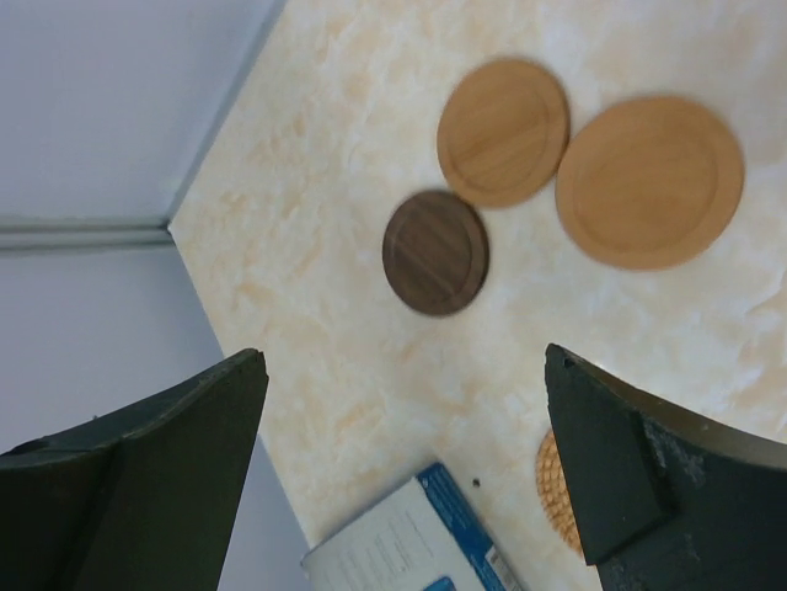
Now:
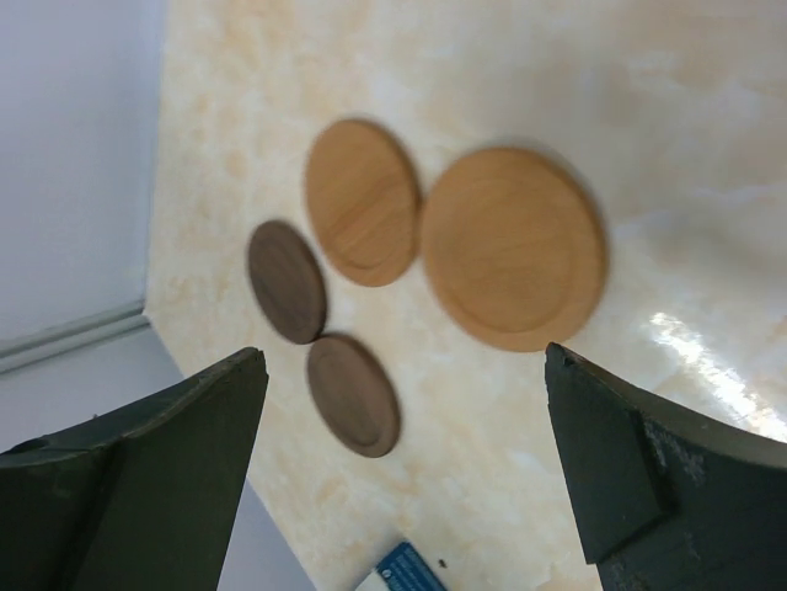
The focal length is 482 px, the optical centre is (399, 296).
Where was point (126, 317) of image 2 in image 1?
[141, 229]
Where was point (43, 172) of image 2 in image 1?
[141, 52]
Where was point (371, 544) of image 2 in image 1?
[393, 469]
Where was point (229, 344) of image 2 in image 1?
[279, 262]
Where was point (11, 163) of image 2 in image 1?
[119, 32]
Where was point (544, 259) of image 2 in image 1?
[682, 191]
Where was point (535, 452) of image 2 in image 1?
[618, 366]
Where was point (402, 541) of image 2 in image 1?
[435, 462]
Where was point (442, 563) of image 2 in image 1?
[475, 482]
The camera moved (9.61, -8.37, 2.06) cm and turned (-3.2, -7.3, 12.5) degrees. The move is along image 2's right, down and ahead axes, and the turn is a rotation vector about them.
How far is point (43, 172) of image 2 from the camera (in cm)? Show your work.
Same point in image 1: (141, 52)
Lens distortion: small
With the camera's turn undone = (141, 52) rotated by (3.2, 7.3, -12.5) degrees = (163, 88)
Parallax in x = 163 - 43 = 120 px
Pixels from centre = 163 - 399 = -236 px
Depth = (focal length · move right - pixels from centre · move ahead) / parallax = (482 · 9.61 - (-236) · 2.06) / 120 = (4632.02 - (-486.16)) / 120 = 5118.18 / 120 = 42.7 cm
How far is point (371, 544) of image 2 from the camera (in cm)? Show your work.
Same point in image 1: (393, 469)
Lens distortion: small
With the camera's turn undone = (393, 469) rotated by (3.2, 7.3, -12.5) degrees = (488, 432)
Parallax in x = 488 - 371 = 117 px
Pixels from centre = 488 - 399 = 89 px
Depth = (focal length · move right - pixels from centre · move ahead) / parallax = (482 · 9.61 - 89 · 2.06) / 117 = (4632.02 - 183.34) / 117 = 4448.68 / 117 = 38.0 cm
